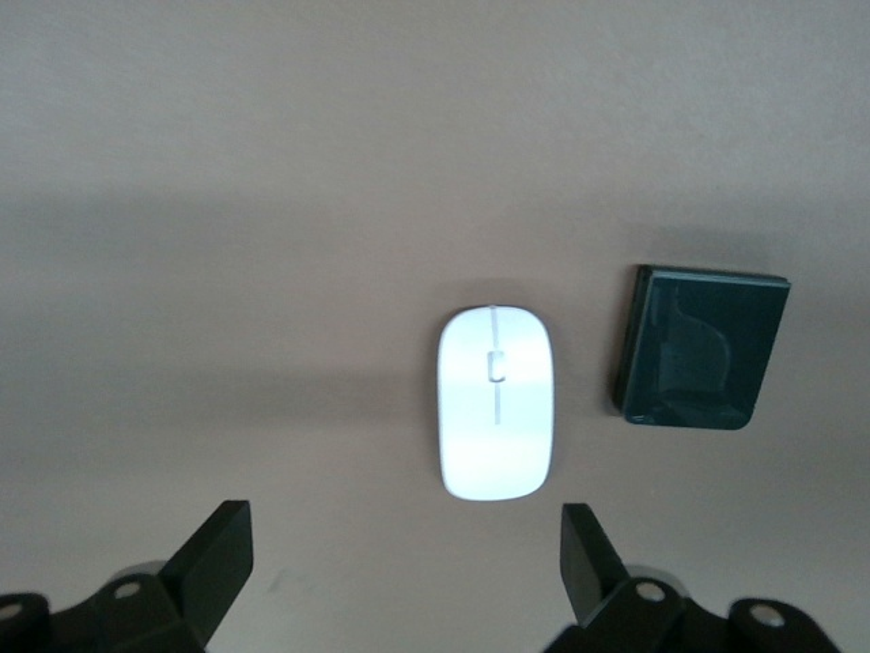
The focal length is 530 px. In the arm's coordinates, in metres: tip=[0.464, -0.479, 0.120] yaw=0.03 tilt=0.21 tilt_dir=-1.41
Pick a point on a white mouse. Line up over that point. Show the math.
White mouse: pixel (494, 350)
Spot straight below the gripper: (413, 382)
Gap right in the image ≈ 0.041 m
Gap up in the image ≈ 0.025 m
Image right, in the arm's axes = (cos(yaw), sin(yaw)) = (cos(0.03), sin(0.03)) = (1.000, 0.030)
Image up, in the arm's axes = (-sin(yaw), cos(yaw)) = (-0.030, 1.000)
Move = gap right × image right + gap up × image up = 0.041 × (1.000, 0.030) + 0.025 × (-0.030, 1.000) = (0.040, 0.026) m
Target = tip + move = (0.464, -0.479) + (0.040, 0.026) = (0.504, -0.453) m
Length of the move = √(0.040² + 0.026²) = 0.048 m
Lined up before the move (within 0.02 m)? 0.048 ≥ 0.02, so no
